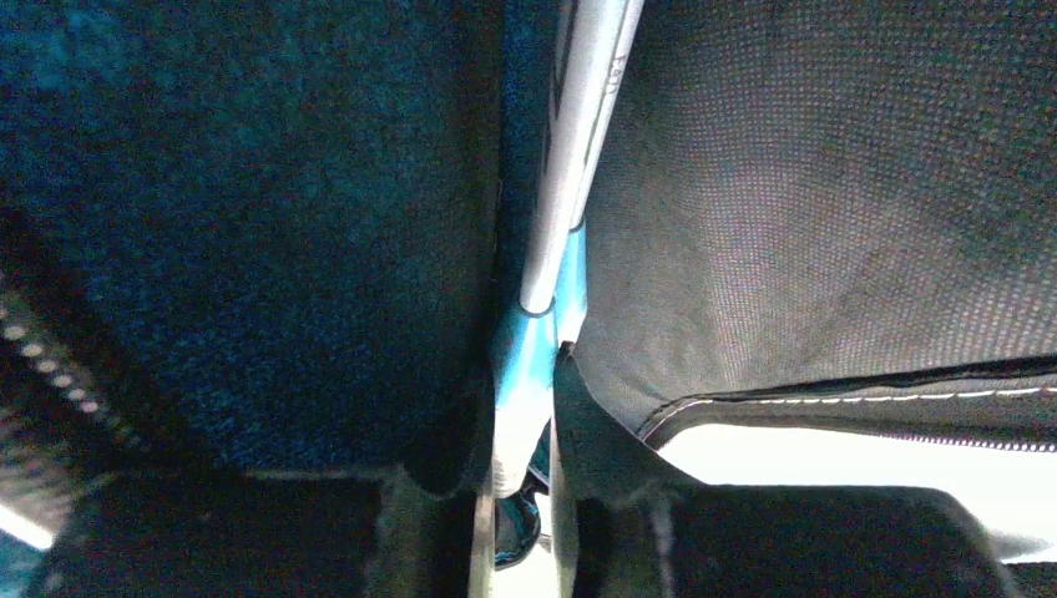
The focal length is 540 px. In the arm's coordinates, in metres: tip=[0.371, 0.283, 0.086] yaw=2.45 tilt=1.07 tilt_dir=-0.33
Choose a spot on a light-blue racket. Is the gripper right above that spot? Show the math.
Light-blue racket: at (534, 343)
Where the gripper would land: (734, 242)
Error right in the picture ~ 0.004 m
Error up in the picture ~ 0.029 m (measured in the arm's xy plane; from this camera angle, the point appears below the landing spot)
Picture right, in the arm's axes = (cos(yaw), sin(yaw)) = (cos(2.45), sin(2.45)) = (-0.770, 0.638)
Picture up, in the arm's axes = (-sin(yaw), cos(yaw)) = (-0.638, -0.770)
Move = error right * picture right + error up * picture up = 0.004 * (-0.770, 0.638) + 0.029 * (-0.638, -0.770) = (-0.022, -0.020) m
New position = tip + move = (0.371, 0.283) + (-0.022, -0.020) = (0.349, 0.263) m
Length of the move = sqrt((-0.022)**2 + (-0.020)**2) = 0.030 m
Lined up (within 0.02 m)? 0.030 >= 0.02, so no
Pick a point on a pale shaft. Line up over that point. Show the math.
Pale shaft: at (580, 125)
Where the gripper would land: (734, 242)
Error right in the picture ~ -0.013 m
Error up in the picture ~ 0.074 m
Picture right, in the arm's axes = (cos(yaw), sin(yaw)) = (cos(2.45), sin(2.45)) = (-0.770, 0.638)
Picture up, in the arm's axes = (-sin(yaw), cos(yaw)) = (-0.638, -0.770)
Move = error right * picture right + error up * picture up = -0.013 * (-0.770, 0.638) + 0.074 * (-0.638, -0.770) = (-0.037, -0.065) m
New position = tip + move = (0.371, 0.283) + (-0.037, -0.065) = (0.334, 0.218) m
Length of the move = sqrt((-0.037)**2 + (-0.065)**2) = 0.075 m
Already lined up (within 0.02 m)? 0.075 >= 0.02, so no
